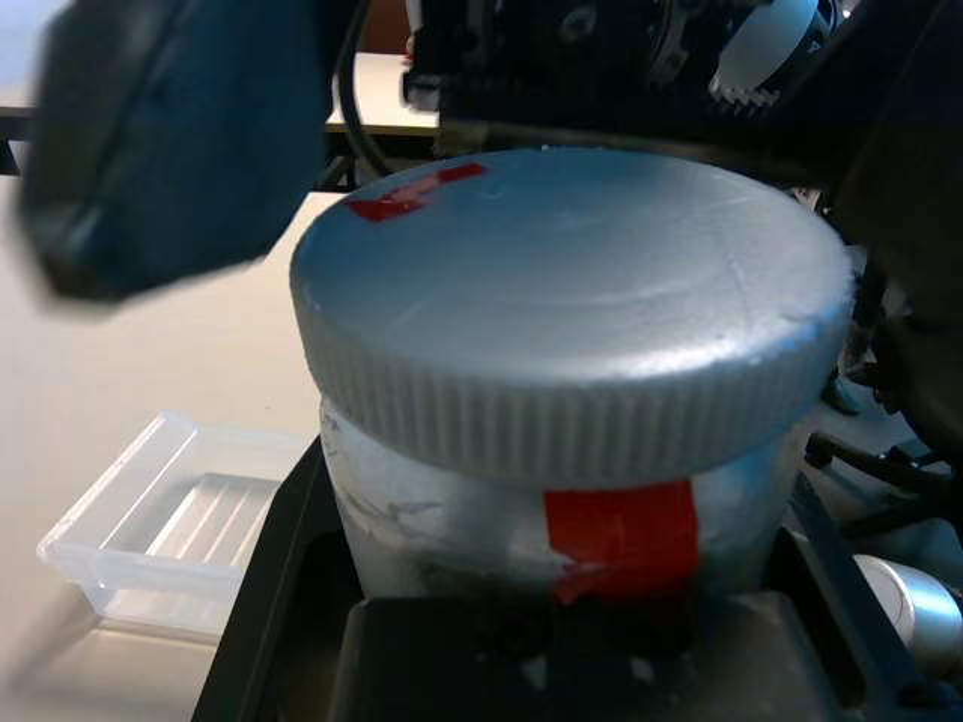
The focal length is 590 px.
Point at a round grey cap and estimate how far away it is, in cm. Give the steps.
Location: (563, 316)
Edges: (298, 318), (846, 318)
Apparent size = 846 - 298 = 548 px
True size ≈ 5.7 cm
Depth = focal length · true size / apparent size = 590 · 5.7 / 548 = 6.1 cm
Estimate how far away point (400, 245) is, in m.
0.069
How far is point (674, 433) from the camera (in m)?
0.055
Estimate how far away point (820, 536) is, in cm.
7.7
